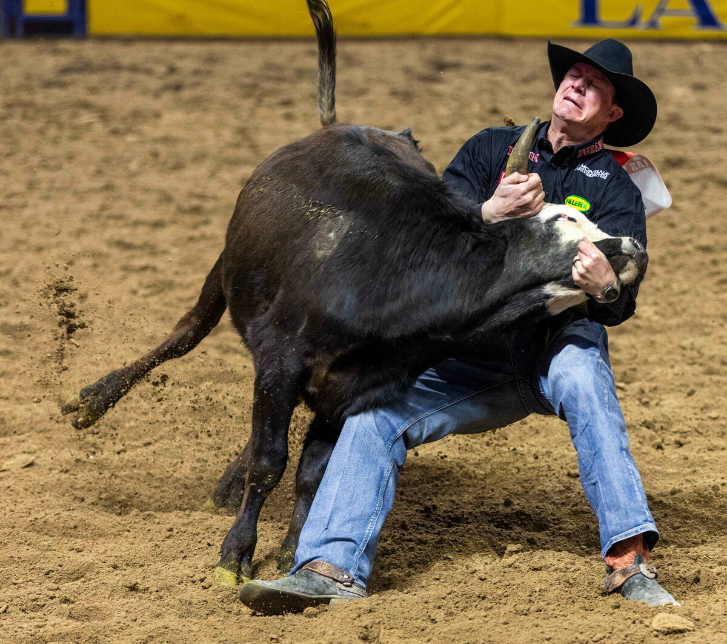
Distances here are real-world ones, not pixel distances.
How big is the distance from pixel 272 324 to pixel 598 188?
140cm

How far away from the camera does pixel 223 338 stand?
36.6ft

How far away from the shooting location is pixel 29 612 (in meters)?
5.98

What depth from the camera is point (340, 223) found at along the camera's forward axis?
21.9 feet

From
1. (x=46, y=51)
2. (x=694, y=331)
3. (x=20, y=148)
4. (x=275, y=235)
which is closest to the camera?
(x=275, y=235)

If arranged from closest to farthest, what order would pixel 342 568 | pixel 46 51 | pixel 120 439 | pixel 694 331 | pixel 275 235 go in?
pixel 342 568
pixel 275 235
pixel 120 439
pixel 694 331
pixel 46 51

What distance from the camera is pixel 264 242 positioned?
23.4 ft

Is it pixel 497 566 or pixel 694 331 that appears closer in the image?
pixel 497 566

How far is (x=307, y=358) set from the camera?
6457 millimetres

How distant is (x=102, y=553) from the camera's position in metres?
6.89

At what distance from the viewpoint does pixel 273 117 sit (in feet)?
54.5

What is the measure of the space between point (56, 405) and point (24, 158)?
5875 millimetres

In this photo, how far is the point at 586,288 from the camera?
611cm

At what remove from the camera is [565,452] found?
9.27 metres

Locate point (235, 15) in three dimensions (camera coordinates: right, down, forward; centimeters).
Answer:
(-137, -327, 1986)

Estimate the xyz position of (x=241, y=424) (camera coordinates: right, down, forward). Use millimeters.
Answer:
(-612, 515, 9312)

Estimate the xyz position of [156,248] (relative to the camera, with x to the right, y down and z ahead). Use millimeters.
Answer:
(-1417, -498, 12680)

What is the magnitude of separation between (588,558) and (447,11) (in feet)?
48.4

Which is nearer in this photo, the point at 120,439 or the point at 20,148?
the point at 120,439

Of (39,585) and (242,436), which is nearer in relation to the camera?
(39,585)

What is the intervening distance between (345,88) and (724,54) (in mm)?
4612

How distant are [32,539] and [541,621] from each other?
236 centimetres

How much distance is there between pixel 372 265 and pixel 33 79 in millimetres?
11730
